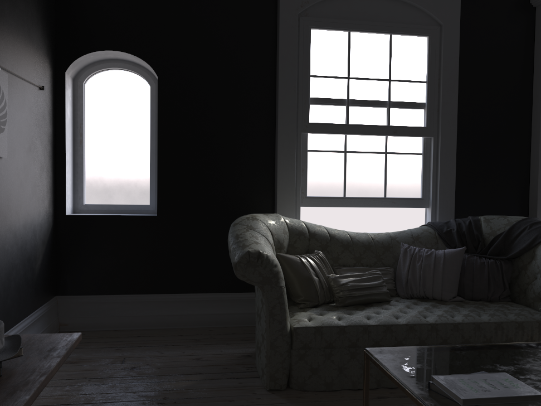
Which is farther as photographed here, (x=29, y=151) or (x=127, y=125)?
(x=127, y=125)

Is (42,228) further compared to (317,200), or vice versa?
(317,200)

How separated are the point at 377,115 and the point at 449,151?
0.83 metres

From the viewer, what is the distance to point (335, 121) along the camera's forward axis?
4882 millimetres

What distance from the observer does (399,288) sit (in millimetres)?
4163

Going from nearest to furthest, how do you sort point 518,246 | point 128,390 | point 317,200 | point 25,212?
point 128,390, point 25,212, point 518,246, point 317,200

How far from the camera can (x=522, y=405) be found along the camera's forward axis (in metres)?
1.72

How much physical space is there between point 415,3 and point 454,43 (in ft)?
1.83

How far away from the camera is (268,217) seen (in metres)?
4.05

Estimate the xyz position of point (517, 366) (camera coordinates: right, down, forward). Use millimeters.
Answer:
(1078, 710, 2129)

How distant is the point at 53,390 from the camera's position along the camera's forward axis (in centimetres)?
321

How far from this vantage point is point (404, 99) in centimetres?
499

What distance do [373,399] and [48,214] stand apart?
3.10 metres

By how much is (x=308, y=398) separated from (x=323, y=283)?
3.11ft

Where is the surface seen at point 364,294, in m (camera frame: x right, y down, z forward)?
(0.72, 0.70, 3.76)

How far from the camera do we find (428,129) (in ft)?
16.4

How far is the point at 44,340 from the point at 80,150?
10.8ft

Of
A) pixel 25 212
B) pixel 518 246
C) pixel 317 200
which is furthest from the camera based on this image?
pixel 317 200

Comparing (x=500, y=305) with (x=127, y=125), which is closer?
(x=500, y=305)

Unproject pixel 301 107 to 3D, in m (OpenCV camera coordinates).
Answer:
(0.30, -0.92, 4.80)

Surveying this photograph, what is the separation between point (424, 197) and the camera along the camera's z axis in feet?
16.6

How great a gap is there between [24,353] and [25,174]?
2.35 metres

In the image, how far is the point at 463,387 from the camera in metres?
1.74
